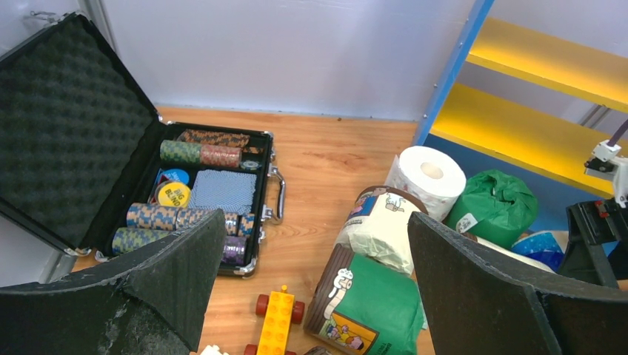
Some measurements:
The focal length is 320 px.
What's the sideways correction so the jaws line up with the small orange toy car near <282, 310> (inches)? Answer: Maybe 1.8 in left.
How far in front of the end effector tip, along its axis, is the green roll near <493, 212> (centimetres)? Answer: The green roll near <493, 212> is 17.3 cm ahead.
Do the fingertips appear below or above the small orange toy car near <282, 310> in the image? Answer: The fingertips appear above the small orange toy car near <282, 310> in the image.
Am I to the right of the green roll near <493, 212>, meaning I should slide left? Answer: Nope.
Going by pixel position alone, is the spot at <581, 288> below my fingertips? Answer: Yep.
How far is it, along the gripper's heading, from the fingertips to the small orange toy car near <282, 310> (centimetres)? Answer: 4.6 cm in the pointing direction.
